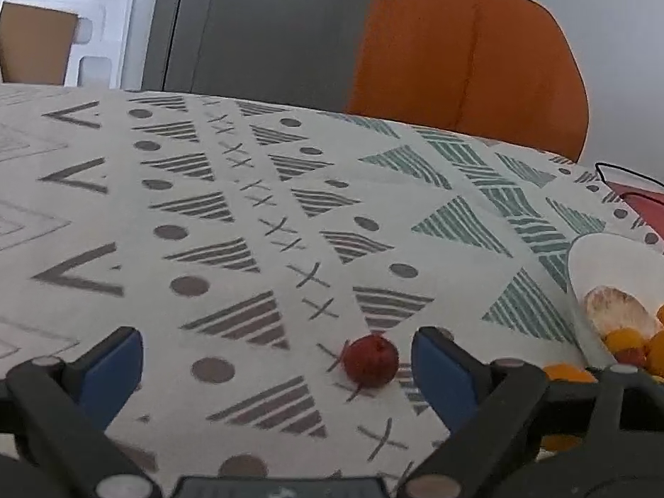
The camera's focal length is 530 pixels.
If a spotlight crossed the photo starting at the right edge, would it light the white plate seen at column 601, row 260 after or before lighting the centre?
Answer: Before.
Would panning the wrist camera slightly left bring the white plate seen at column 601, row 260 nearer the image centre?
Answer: No.
